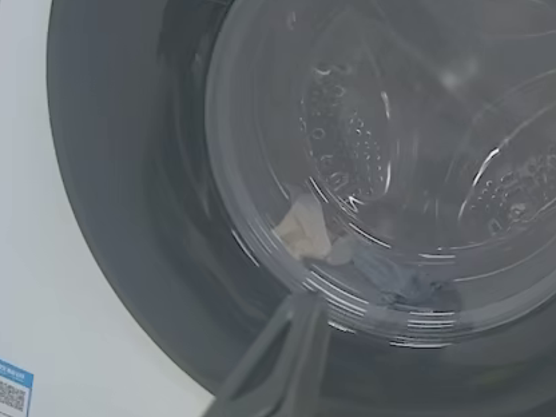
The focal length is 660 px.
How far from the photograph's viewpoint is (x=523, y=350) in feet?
1.48

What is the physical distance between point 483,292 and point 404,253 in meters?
0.07

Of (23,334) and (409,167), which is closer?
(409,167)

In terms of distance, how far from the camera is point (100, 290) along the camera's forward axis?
1.905 feet

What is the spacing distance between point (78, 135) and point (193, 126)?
7.3 centimetres

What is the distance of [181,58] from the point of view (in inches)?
19.18

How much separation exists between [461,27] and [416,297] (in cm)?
21.6

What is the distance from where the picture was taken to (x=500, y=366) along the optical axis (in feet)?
1.50

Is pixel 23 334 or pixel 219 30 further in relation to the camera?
pixel 23 334

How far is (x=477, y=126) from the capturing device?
454 millimetres

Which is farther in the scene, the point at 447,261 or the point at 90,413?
the point at 90,413

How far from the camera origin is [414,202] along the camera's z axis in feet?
1.64

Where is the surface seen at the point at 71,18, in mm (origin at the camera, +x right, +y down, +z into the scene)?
(-124, -118, 465)

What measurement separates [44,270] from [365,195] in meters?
0.27

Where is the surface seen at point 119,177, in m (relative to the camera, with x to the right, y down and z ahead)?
(-0.103, -0.020, 0.496)

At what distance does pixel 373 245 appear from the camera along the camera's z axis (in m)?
0.53

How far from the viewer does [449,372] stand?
475 mm

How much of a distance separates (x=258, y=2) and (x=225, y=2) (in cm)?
2.1

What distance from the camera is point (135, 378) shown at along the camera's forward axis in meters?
0.61

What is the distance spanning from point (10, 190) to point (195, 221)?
15.9cm

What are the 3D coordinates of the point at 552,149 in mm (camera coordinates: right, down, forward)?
(190, -43, 430)
